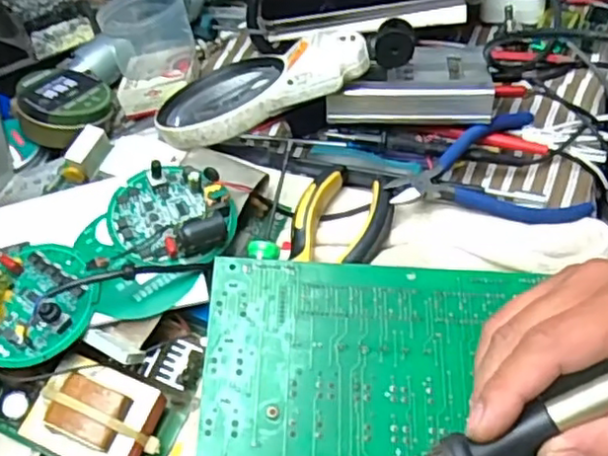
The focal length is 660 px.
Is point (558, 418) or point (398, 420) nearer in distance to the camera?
point (558, 418)

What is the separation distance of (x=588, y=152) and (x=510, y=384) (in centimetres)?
22.9

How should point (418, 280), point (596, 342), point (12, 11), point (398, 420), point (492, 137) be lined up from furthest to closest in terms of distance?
point (12, 11)
point (492, 137)
point (418, 280)
point (398, 420)
point (596, 342)

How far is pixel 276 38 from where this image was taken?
488 mm

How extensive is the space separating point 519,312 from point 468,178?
0.160m

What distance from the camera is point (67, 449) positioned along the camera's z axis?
32.3 cm

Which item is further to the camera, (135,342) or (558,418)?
(135,342)

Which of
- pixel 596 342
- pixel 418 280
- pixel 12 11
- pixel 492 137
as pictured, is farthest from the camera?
pixel 12 11

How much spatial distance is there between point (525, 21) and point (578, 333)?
12.52 inches

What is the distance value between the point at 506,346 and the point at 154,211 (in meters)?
0.202

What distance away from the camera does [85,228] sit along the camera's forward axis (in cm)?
37.4

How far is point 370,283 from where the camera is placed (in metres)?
0.352

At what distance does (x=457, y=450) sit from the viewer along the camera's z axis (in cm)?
27.7

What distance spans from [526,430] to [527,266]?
0.379 ft

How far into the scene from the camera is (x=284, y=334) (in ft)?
1.103

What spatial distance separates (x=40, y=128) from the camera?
0.451 m

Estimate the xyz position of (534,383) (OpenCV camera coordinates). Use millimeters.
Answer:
(91, 61, 266)

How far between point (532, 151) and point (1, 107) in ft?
1.260

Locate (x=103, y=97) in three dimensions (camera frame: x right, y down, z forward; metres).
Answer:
(-0.146, -0.095, 0.475)

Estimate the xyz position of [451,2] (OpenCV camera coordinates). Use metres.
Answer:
(0.103, -0.157, 0.467)

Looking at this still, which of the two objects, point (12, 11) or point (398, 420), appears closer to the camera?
point (398, 420)

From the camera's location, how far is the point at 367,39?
1.337 ft

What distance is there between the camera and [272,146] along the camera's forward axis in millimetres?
470
